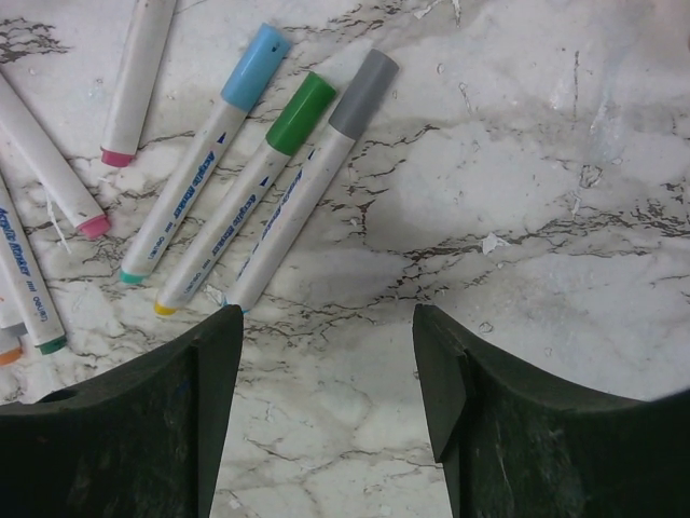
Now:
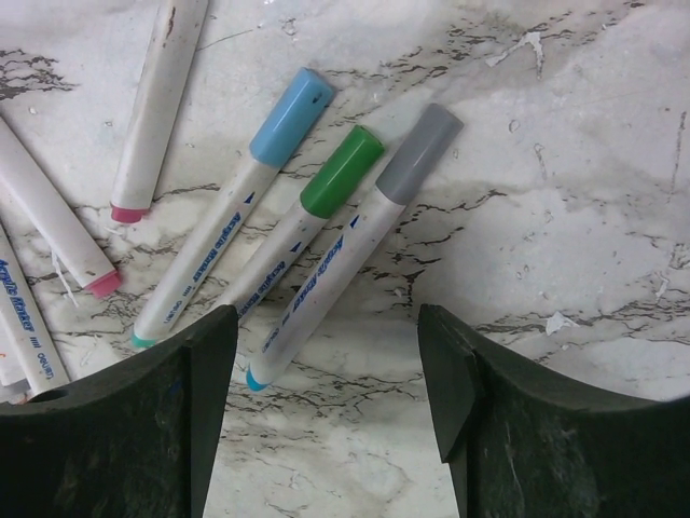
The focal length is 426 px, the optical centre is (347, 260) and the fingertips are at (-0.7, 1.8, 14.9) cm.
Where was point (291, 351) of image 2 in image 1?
[261, 284]
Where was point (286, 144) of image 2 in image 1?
[251, 88]
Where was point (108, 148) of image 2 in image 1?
[98, 103]
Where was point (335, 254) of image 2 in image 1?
[296, 184]
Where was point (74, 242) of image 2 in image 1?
[68, 186]
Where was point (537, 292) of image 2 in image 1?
[472, 216]
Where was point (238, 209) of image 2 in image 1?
[212, 148]
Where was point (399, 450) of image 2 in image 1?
[363, 375]
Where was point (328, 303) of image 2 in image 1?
[292, 235]
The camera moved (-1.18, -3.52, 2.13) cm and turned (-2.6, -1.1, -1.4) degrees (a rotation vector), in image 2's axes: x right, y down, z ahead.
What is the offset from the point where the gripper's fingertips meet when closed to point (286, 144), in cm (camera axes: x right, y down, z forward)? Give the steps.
In image 1: (251, 88)
Lens distortion: small
Without the rotation = (251, 88) rotated by (2.6, 1.1, 1.4) degrees = (262, 64)
Parallax in y = 64 − 144 = -80 px
Pixels from centre = 64 − 260 = -196 px
Depth = (focal length × move down − pixels from centre × move ahead) / parallax = (426 × (-3.52) − (-196) × 2.13) / (-80) = (-1499.52 − (-417.48)) / (-80) = -1082.04 / (-80) = 13.5 cm
Right of the camera = (x − centre x) × depth / focal length = (286 − 347) × 13.5 / 426 = -1.9 cm
Down from the camera = (y − centre y) × depth / focal length = (144 − 260) × 13.5 / 426 = -3.7 cm
From the fingertips = (right, down, depth) − fingertips = (-1.9, -3.7, 13.5) − (-0.7, 1.8, 14.9) = (-1.2, -5.5, -1.4) cm
Would closing now pinch that exact spot? no
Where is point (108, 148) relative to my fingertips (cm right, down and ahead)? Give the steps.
In image 1: (98, 103)
Lens distortion: small
Without the rotation = (98, 103) rotated by (2.6, 1.1, 1.4) degrees = (109, 76)
Parallax in y = 76 − 148 = -72 px
Pixels from centre = 76 − 260 = -184 px
Depth = (focal length × move down − pixels from centre × move ahead) / parallax = (426 × (-3.52) − (-184) × 2.13) / (-72) = (-1499.52 − (-391.92)) / (-72) = -1107.6 / (-72) = 15.4 cm
Right of the camera = (x − centre x) × depth / focal length = (108 − 347) × 15.4 / 426 = -8.6 cm
Down from the camera = (y − centre y) × depth / focal length = (148 − 260) × 15.4 / 426 = -4.0 cm
From the fingertips = (right, down, depth) − fingertips = (-8.6, -4.0, 15.4) − (-0.7, 1.8, 14.9) = (-7.9, -5.8, 0.5) cm
Would closing now pinch that exact spot? no
